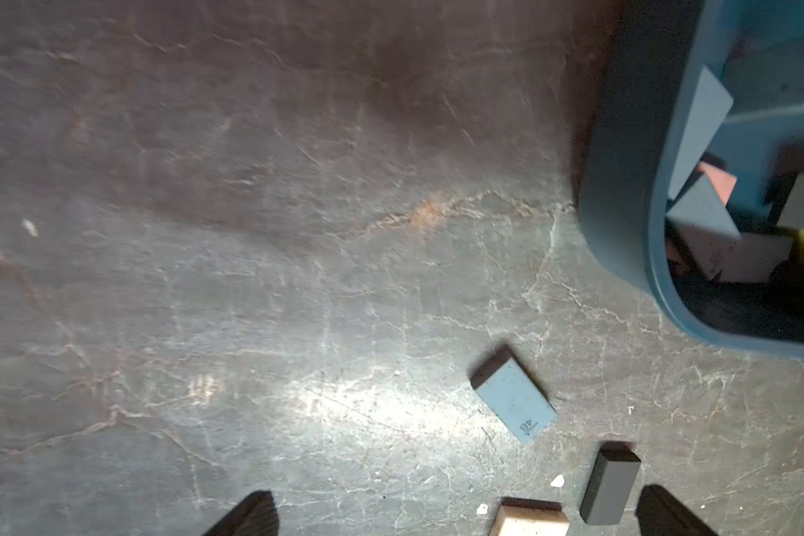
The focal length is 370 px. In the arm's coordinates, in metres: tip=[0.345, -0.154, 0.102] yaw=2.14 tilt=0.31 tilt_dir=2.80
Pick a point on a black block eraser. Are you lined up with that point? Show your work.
Black block eraser: pixel (610, 486)
Where the gripper would land: (410, 355)
Gap right in the image: about 0.116 m
Gap up in the image: about -0.090 m
Image right, in the arm's axes = (cos(yaw), sin(yaw)) = (cos(2.14), sin(2.14)) = (-0.539, 0.842)
Image up, in the arm's axes = (-sin(yaw), cos(yaw)) = (-0.842, -0.539)
Move = gap right * image right + gap up * image up = 0.116 * (-0.539, 0.842) + (-0.090) * (-0.842, -0.539) = (0.013, 0.146) m
Goal = tip + move = (0.345, -0.154) + (0.013, 0.146) = (0.358, -0.008) m
Length of the move = sqrt(0.013^2 + 0.146^2) = 0.147 m
Lined up (within 0.02 m)? 0.147 >= 0.02, so no
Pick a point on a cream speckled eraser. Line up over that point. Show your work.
Cream speckled eraser: pixel (528, 528)
Where the gripper would land: (410, 355)
Gap right in the image: about 0.063 m
Gap up in the image: about -0.106 m
Image right, in the arm's axes = (cos(yaw), sin(yaw)) = (cos(2.14), sin(2.14)) = (-0.539, 0.842)
Image up, in the arm's axes = (-sin(yaw), cos(yaw)) = (-0.842, -0.539)
Move = gap right * image right + gap up * image up = 0.063 * (-0.539, 0.842) + (-0.106) * (-0.842, -0.539) = (0.055, 0.110) m
Goal = tip + move = (0.345, -0.154) + (0.055, 0.110) = (0.400, -0.044) m
Length of the move = sqrt(0.055^2 + 0.110^2) = 0.123 m
Lined up before the move (within 0.02 m)? 0.123 >= 0.02, so no
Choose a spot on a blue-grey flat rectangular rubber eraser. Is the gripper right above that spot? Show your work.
Blue-grey flat rectangular rubber eraser: pixel (515, 396)
Where the gripper would land: (410, 355)
Gap right in the image: about 0.051 m
Gap up in the image: about -0.023 m
Image right, in the arm's axes = (cos(yaw), sin(yaw)) = (cos(2.14), sin(2.14)) = (-0.539, 0.842)
Image up, in the arm's axes = (-sin(yaw), cos(yaw)) = (-0.842, -0.539)
Move = gap right * image right + gap up * image up = 0.051 * (-0.539, 0.842) + (-0.023) * (-0.842, -0.539) = (-0.008, 0.055) m
Goal = tip + move = (0.345, -0.154) + (-0.008, 0.055) = (0.337, -0.099) m
Length of the move = sqrt((-0.008)^2 + 0.055^2) = 0.056 m
Lined up (within 0.02 m)? 0.056 >= 0.02, so no
